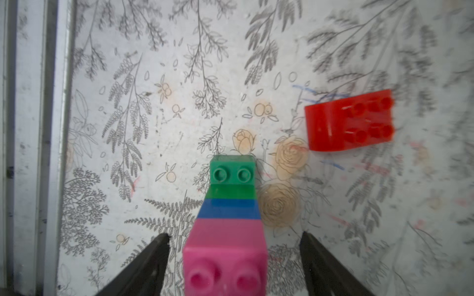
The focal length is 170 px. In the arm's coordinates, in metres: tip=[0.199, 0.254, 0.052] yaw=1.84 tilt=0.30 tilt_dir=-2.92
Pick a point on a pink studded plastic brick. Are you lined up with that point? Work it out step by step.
Pink studded plastic brick: pixel (225, 243)
Where the gripper would land: (234, 203)
Offset right in the image: about -0.004 m
Offset up in the image: about 0.022 m (measured parallel to the ground, though from here the point appears below the landing spot)
Image right, in the arm's axes = (cos(yaw), sin(yaw)) = (cos(1.84), sin(1.84)) = (-0.266, 0.964)
Image up, in the arm's axes = (-sin(yaw), cos(yaw)) = (-0.964, -0.266)
Move = offset right * image right + offset up * image up = -0.004 * (-0.266, 0.964) + 0.022 * (-0.964, -0.266) = (-0.020, -0.010) m
Goal = tip + move = (0.199, 0.254) + (-0.020, -0.010) = (0.179, 0.244) m
Distance to move = sqrt((-0.020)^2 + (-0.010)^2) = 0.022 m
Lined up (within 0.02 m)? 0.022 >= 0.02, so no
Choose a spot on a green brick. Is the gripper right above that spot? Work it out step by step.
Green brick: pixel (232, 174)
Where the gripper would land: (234, 203)
Offset right in the image: about -0.002 m
Offset up in the image: about 0.031 m
Image right, in the arm's axes = (cos(yaw), sin(yaw)) = (cos(1.84), sin(1.84)) = (-0.266, 0.964)
Image up, in the arm's axes = (-sin(yaw), cos(yaw)) = (-0.964, -0.266)
Move = offset right * image right + offset up * image up = -0.002 * (-0.266, 0.964) + 0.031 * (-0.964, -0.266) = (-0.029, -0.010) m
Goal = tip + move = (0.199, 0.254) + (-0.029, -0.010) = (0.170, 0.244) m
Distance to move = sqrt((-0.029)^2 + (-0.010)^2) = 0.031 m
Lined up (within 0.02 m)? 0.031 >= 0.02, so no
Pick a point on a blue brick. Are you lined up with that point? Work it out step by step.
Blue brick: pixel (231, 209)
Where the gripper would land: (234, 203)
Offset right in the image: about -0.002 m
Offset up in the image: about 0.022 m (measured parallel to the ground, though from here the point appears below the landing spot)
Image right, in the arm's axes = (cos(yaw), sin(yaw)) = (cos(1.84), sin(1.84)) = (-0.266, 0.964)
Image up, in the arm's axes = (-sin(yaw), cos(yaw)) = (-0.964, -0.266)
Move = offset right * image right + offset up * image up = -0.002 * (-0.266, 0.964) + 0.022 * (-0.964, -0.266) = (-0.021, -0.008) m
Goal = tip + move = (0.199, 0.254) + (-0.021, -0.008) = (0.178, 0.246) m
Distance to move = sqrt((-0.021)^2 + (-0.008)^2) = 0.022 m
Lined up (within 0.02 m)? 0.022 >= 0.02, so no
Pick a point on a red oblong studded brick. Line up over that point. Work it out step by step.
Red oblong studded brick: pixel (349, 121)
Where the gripper would land: (234, 203)
Offset right in the image: about 0.073 m
Offset up in the image: about 0.065 m
Image right, in the arm's axes = (cos(yaw), sin(yaw)) = (cos(1.84), sin(1.84)) = (-0.266, 0.964)
Image up, in the arm's axes = (-sin(yaw), cos(yaw)) = (-0.964, -0.266)
Move = offset right * image right + offset up * image up = 0.073 * (-0.266, 0.964) + 0.065 * (-0.964, -0.266) = (-0.082, 0.053) m
Goal = tip + move = (0.199, 0.254) + (-0.082, 0.053) = (0.117, 0.307) m
Distance to move = sqrt((-0.082)^2 + 0.053^2) = 0.098 m
Lined up before the move (within 0.02 m)? 0.098 >= 0.02, so no
